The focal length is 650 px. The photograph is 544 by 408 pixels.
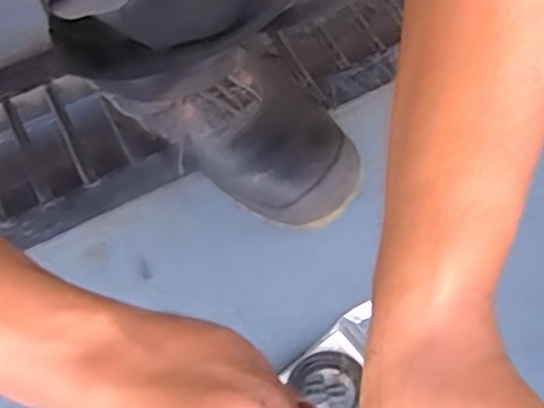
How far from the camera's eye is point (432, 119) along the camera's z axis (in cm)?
21.4

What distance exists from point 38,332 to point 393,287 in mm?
131

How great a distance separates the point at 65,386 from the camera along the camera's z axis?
24.5 cm

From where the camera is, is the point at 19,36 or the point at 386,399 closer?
the point at 386,399

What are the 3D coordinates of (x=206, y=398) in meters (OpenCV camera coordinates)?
(-0.022, 0.068, 0.228)

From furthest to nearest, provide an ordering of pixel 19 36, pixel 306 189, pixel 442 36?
pixel 19 36, pixel 306 189, pixel 442 36

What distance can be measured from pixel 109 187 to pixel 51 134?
87 mm

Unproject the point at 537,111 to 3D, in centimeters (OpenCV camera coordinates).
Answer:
(9.2, -3.2, 21.4)

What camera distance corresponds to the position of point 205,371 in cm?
23.4

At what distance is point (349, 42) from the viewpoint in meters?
0.65

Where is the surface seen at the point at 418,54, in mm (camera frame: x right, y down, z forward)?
(55, -56, 238)

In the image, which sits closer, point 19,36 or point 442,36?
point 442,36

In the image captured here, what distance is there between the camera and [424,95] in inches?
8.91

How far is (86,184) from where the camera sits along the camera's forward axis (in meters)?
0.64

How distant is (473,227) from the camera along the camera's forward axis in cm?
20.2

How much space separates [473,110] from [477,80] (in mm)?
11

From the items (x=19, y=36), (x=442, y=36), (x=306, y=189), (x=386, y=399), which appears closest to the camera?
(x=386, y=399)

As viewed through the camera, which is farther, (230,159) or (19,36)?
(19,36)

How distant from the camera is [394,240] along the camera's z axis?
0.21 meters

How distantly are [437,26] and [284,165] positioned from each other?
0.982 feet

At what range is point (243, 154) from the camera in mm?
532

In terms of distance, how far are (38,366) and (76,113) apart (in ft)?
1.47
